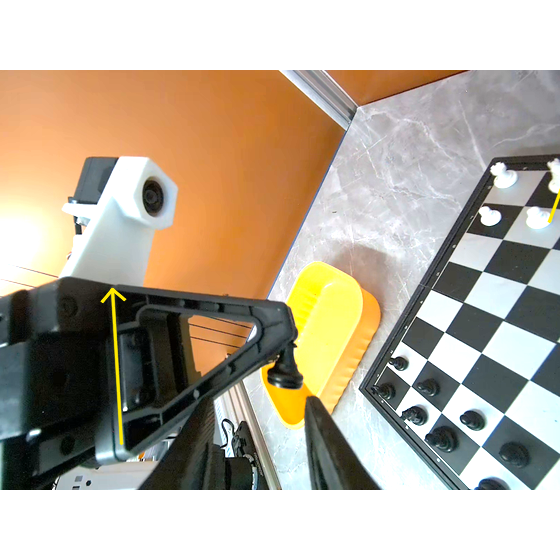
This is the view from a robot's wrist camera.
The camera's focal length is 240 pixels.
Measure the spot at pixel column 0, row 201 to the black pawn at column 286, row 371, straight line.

Approximately 648 mm.

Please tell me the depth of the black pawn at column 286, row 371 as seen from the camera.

Approximately 104 mm.

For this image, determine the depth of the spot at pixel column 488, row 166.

Approximately 301 mm.

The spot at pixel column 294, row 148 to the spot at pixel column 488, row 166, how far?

Approximately 420 mm.

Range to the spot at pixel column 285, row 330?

Approximately 103 mm.

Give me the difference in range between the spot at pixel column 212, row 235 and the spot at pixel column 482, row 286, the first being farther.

Approximately 329 mm.

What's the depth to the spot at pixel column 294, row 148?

Approximately 609 mm.

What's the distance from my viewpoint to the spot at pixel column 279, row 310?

Approximately 103 mm.

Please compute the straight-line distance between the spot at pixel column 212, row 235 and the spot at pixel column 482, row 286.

Approximately 525 mm.

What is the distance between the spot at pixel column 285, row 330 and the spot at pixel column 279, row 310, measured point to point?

Approximately 8 mm.

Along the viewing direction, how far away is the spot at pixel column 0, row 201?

Approximately 404 mm.

